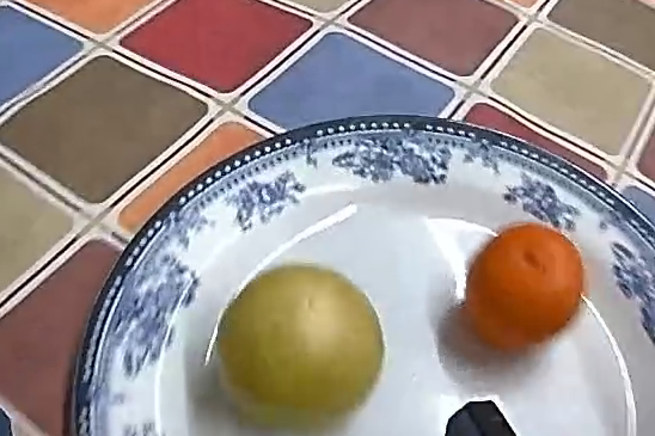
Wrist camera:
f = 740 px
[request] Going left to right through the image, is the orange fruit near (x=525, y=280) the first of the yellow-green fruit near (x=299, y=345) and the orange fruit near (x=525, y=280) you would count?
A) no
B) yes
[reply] A
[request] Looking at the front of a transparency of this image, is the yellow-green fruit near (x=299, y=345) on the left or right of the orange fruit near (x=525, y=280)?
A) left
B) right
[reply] A
